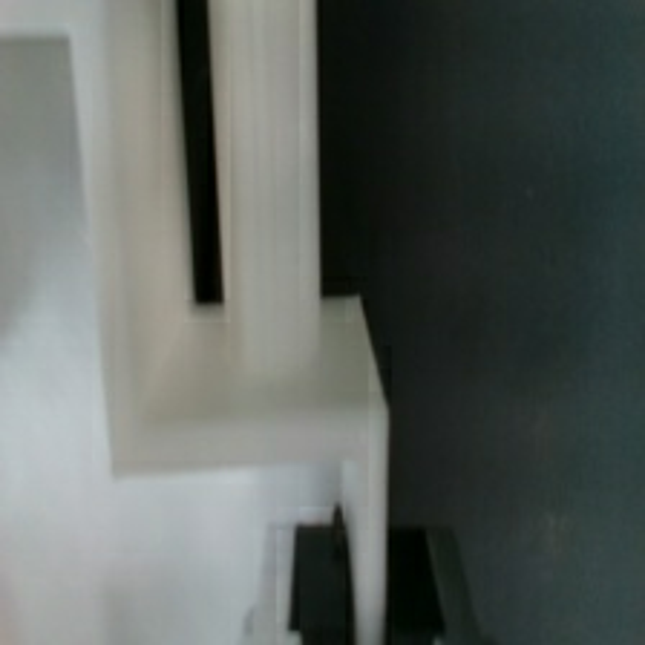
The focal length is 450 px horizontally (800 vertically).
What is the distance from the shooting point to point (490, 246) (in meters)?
0.119
